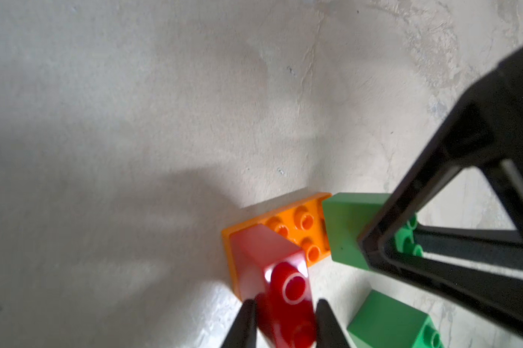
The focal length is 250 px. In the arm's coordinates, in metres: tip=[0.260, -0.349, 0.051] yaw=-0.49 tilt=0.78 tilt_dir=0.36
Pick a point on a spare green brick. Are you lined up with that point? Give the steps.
Spare green brick: pixel (392, 334)
Where the gripper would land if lowered straight down: (288, 313)
Gap right in the picture ≈ 0.072 m
Gap up in the picture ≈ -0.029 m
Picture right, in the arm's axes = (cos(yaw), sin(yaw)) = (cos(-0.49), sin(-0.49)) = (0.882, -0.471)
Picture up, in the arm's axes = (-sin(yaw), cos(yaw)) = (0.471, 0.882)
Move = gap right × picture right + gap up × picture up = 0.072 × (0.882, -0.471) + (-0.029) × (0.471, 0.882) = (0.050, -0.059) m
Target = tip + move = (0.260, -0.349) + (0.050, -0.059) = (0.310, -0.408) m
Length of the move = √(0.050² + (-0.059)²) = 0.077 m
Lined up (within 0.02 m)? 0.077 ≥ 0.02, so no
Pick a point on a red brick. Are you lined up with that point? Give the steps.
Red brick: pixel (271, 263)
Where the gripper would land if lowered straight down: (288, 313)
Gap right in the picture ≈ -0.012 m
Gap up in the picture ≈ 0.021 m
Picture right, in the arm's axes = (cos(yaw), sin(yaw)) = (cos(-0.49), sin(-0.49)) = (0.882, -0.471)
Picture up, in the arm's axes = (-sin(yaw), cos(yaw)) = (0.471, 0.882)
Move = gap right × picture right + gap up × picture up = -0.012 × (0.882, -0.471) + 0.021 × (0.471, 0.882) = (-0.001, 0.024) m
Target = tip + move = (0.260, -0.349) + (-0.001, 0.024) = (0.259, -0.325) m
Length of the move = √((-0.001)² + 0.024²) = 0.024 m
Lined up (within 0.02 m)? 0.024 ≥ 0.02, so no
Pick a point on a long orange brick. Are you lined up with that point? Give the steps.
Long orange brick: pixel (301, 220)
Where the gripper would land if lowered straight down: (288, 313)
Gap right in the picture ≈ 0.022 m
Gap up in the picture ≈ 0.030 m
Picture right, in the arm's axes = (cos(yaw), sin(yaw)) = (cos(-0.49), sin(-0.49)) = (0.882, -0.471)
Picture up, in the arm's axes = (-sin(yaw), cos(yaw)) = (0.471, 0.882)
Move = gap right × picture right + gap up × picture up = 0.022 × (0.882, -0.471) + 0.030 × (0.471, 0.882) = (0.034, 0.016) m
Target = tip + move = (0.260, -0.349) + (0.034, 0.016) = (0.294, -0.333) m
Length of the move = √(0.034² + 0.016²) = 0.038 m
Lined up (within 0.02 m)? 0.038 ≥ 0.02, so no
